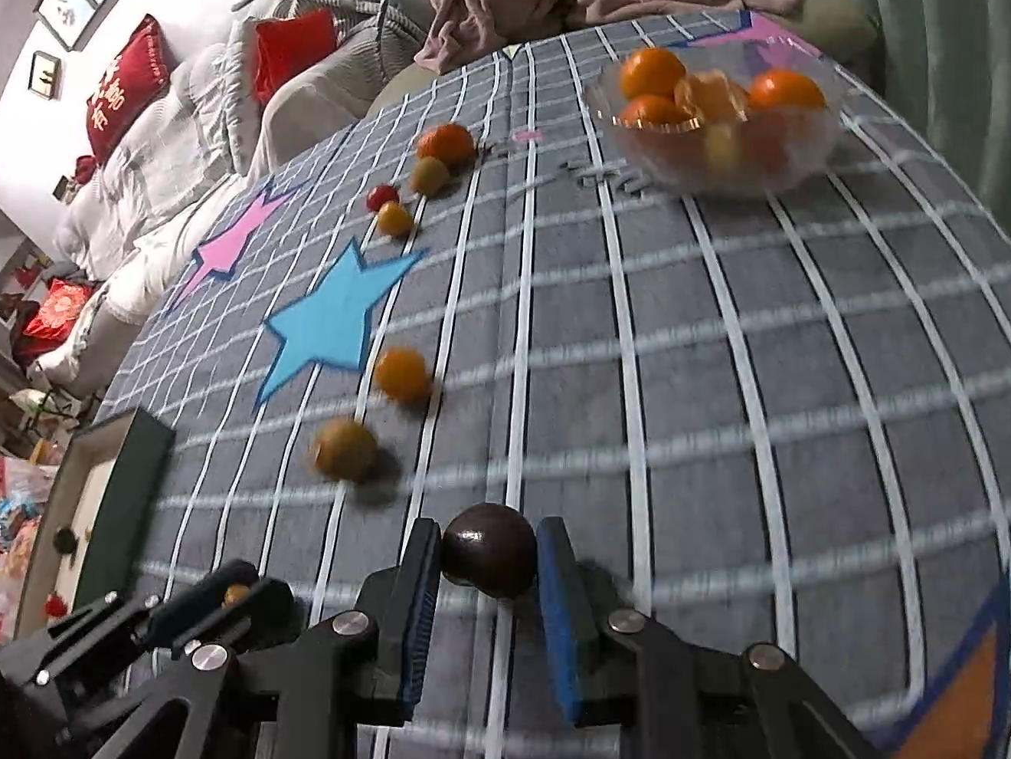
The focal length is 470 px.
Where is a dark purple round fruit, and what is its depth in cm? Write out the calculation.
Location: (490, 540)
Opposite edges: (475, 586), (511, 508)
Size in the image = sqrt((511 - 475)**2 + (586 - 508)**2) = 86 px
Real size ~ 2.3 cm
Depth = focal length * real size / size in the image = 470 * 2.3 / 86 = 12.6 cm
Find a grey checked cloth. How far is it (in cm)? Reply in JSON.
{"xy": [818, 415], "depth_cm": 11.5}
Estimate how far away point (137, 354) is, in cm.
43.6
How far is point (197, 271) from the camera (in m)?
0.475
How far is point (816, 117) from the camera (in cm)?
12.2
